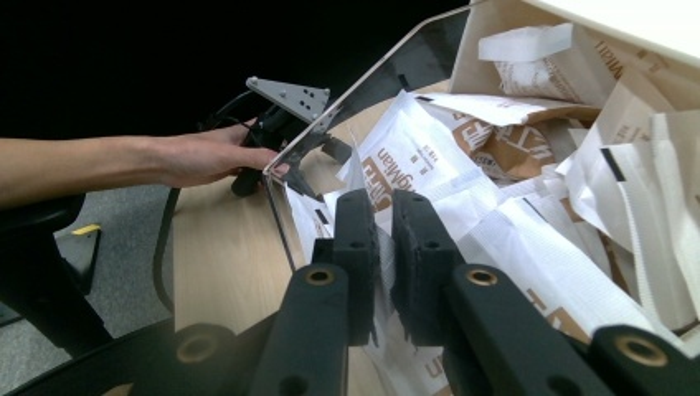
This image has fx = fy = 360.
Operator: Please verify whether the lens is less than 23 cm from the spot at <227, 314>. Write 1 for yes and 0 for no.
Robot: 0
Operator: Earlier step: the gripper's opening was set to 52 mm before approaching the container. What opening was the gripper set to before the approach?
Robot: The gripper's opening was set to 52 mm.
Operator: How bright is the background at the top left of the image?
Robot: Very dark, almost black
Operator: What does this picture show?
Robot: A black two-fingered gripper reaches into a container of white and brown paper packets while a person's hand holds something near the container's edge.
Operator: In this image, which is closer: the spot at <494, 23> or the spot at <433, 220>?
Robot: The spot at <433, 220>.
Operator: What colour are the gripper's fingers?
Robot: Black
